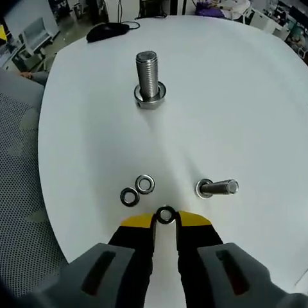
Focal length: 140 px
Question: Is the surface at (167, 80) nearer the camera than the big upright stud at (147, 76) is?
Answer: no

Question: Estimate the camera's range to the table at (254, 96).
Answer: The depth is 15.7 cm.

Question: Kindly provide the distance between the surface at (229, 236) and the big upright stud at (147, 76).
Answer: roughly 18.4 cm

